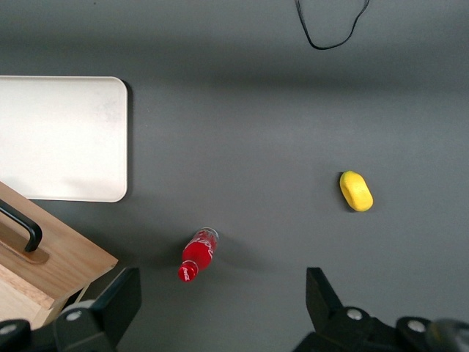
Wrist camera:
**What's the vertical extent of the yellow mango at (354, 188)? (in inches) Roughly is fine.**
Approx. 2 inches.

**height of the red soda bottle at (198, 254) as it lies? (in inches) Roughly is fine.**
Approx. 7 inches.

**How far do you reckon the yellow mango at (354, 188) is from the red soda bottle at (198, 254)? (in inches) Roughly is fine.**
Approx. 13 inches.

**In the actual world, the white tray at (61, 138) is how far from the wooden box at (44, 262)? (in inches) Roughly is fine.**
Approx. 14 inches.

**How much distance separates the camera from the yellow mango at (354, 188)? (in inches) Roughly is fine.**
Approx. 21 inches.

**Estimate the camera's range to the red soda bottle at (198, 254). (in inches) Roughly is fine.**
Approx. 19 inches.

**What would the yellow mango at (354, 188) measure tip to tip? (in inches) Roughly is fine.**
Approx. 3 inches.

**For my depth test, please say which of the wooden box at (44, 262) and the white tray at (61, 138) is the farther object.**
The white tray.

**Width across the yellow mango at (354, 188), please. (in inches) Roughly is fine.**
Approx. 2 inches.

